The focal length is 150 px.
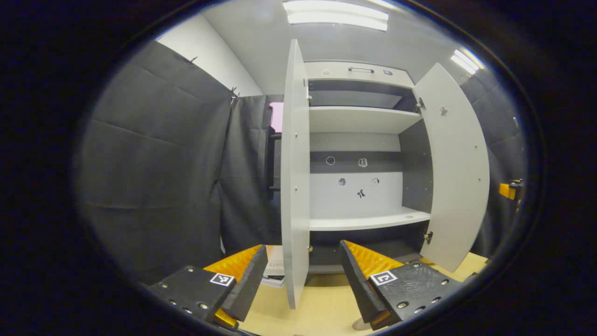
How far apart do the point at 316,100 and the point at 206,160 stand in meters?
0.772

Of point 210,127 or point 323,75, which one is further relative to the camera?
point 210,127

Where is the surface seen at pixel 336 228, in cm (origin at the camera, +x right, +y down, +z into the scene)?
(10.8, 19.5, 40.0)

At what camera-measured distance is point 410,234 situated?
0.465 m

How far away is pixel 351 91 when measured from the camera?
54.2 centimetres

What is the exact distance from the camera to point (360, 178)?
655mm

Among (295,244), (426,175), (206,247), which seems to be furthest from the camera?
(206,247)

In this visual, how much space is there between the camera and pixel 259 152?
974mm

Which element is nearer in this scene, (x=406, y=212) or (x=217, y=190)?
(x=406, y=212)

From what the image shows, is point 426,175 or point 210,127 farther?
point 210,127

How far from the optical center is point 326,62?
0.493m

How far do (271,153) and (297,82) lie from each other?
708mm

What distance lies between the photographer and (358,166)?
2.168 feet

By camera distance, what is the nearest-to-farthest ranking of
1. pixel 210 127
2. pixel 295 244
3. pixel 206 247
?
pixel 295 244 < pixel 206 247 < pixel 210 127

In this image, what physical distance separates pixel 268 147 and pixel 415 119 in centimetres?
86.6

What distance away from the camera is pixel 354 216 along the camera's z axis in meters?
0.641

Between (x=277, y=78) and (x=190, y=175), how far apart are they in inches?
91.59

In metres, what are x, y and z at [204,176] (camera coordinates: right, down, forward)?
(-0.594, 0.043, 0.804)

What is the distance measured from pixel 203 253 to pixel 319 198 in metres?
0.817

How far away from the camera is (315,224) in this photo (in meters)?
0.453

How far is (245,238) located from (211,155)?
68.9cm

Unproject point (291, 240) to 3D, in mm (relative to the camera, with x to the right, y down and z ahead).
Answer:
(-12, 122, 206)

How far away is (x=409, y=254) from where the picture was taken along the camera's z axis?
0.371 meters
